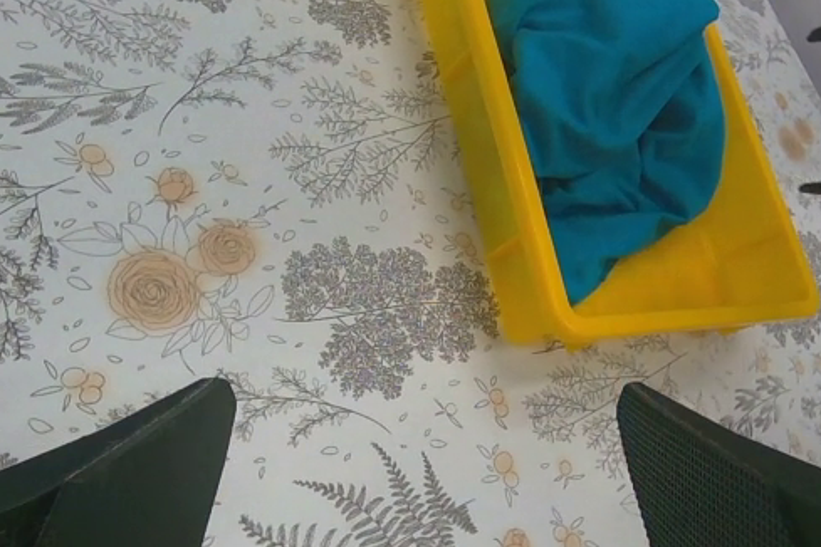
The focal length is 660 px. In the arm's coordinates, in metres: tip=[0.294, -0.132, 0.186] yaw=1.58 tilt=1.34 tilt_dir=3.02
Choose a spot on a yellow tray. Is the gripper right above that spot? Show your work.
Yellow tray: pixel (732, 267)
Where the gripper would land: (232, 496)
Error right in the picture ≈ 0.344 m
Error up in the picture ≈ 0.194 m
Picture right, in the arm's axes = (cos(yaw), sin(yaw)) = (cos(1.58), sin(1.58)) = (-0.009, 1.000)
Picture up, in the arm's axes = (-sin(yaw), cos(yaw)) = (-1.000, -0.009)
Move = error right × picture right + error up × picture up = 0.344 × (-0.009, 1.000) + 0.194 × (-1.000, -0.009) = (-0.197, 0.342) m
New position = tip + move = (0.294, -0.132) + (-0.197, 0.342) = (0.097, 0.210) m
Length of the move = √((-0.197)² + 0.342²) = 0.395 m
Lined up (within 0.02 m)? 0.395 ≥ 0.02, so no
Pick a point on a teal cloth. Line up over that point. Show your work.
Teal cloth: pixel (601, 44)
Where the gripper would land: (232, 496)
Error right in the picture ≈ 0.156 m
Error up in the picture ≈ 0.258 m
Picture right, in the arm's axes = (cos(yaw), sin(yaw)) = (cos(1.58), sin(1.58)) = (-0.009, 1.000)
Picture up, in the arm's axes = (-sin(yaw), cos(yaw)) = (-1.000, -0.009)
Move = error right × picture right + error up × picture up = 0.156 × (-0.009, 1.000) + 0.258 × (-1.000, -0.009) = (-0.259, 0.154) m
New position = tip + move = (0.294, -0.132) + (-0.259, 0.154) = (0.035, 0.022) m
Length of the move = √((-0.259)² + 0.154²) = 0.301 m
Lined up before the move (within 0.02 m)? 0.301 ≥ 0.02, so no
